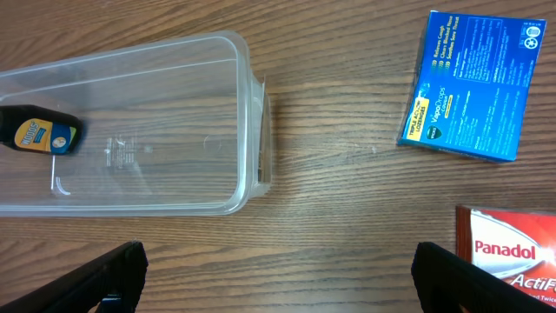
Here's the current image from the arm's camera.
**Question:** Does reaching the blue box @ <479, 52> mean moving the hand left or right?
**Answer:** right

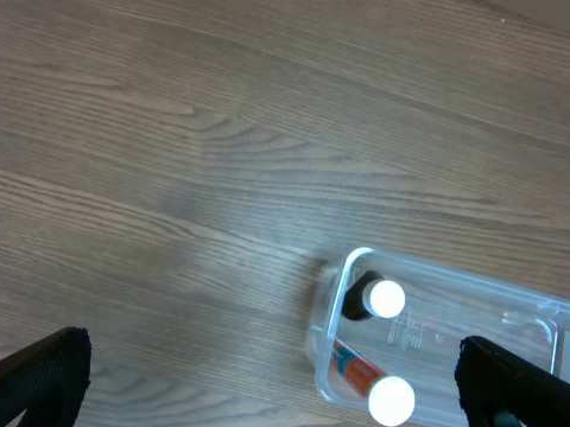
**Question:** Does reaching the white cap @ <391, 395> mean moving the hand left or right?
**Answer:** right

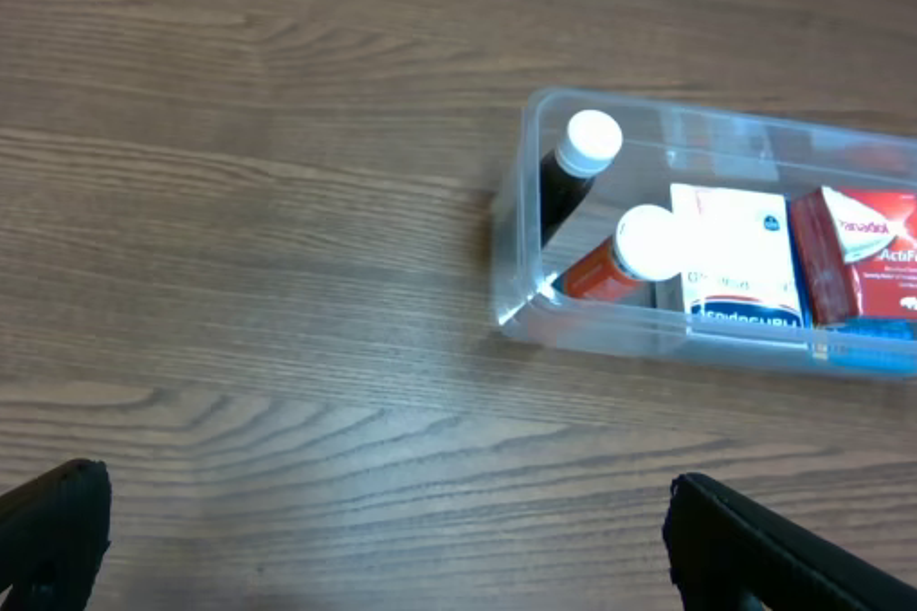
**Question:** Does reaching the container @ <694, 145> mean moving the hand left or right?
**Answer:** right

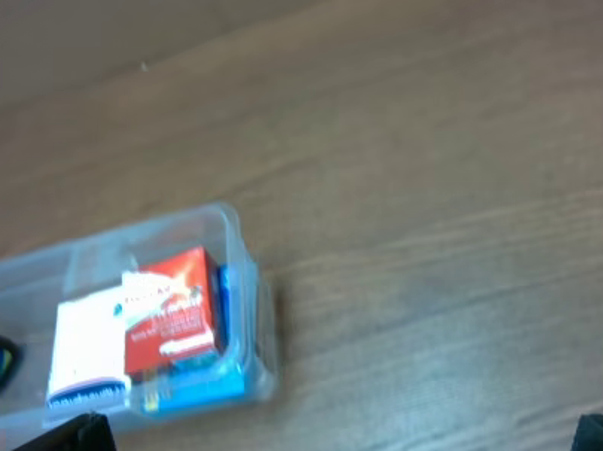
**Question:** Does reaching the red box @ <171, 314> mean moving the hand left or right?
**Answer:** left

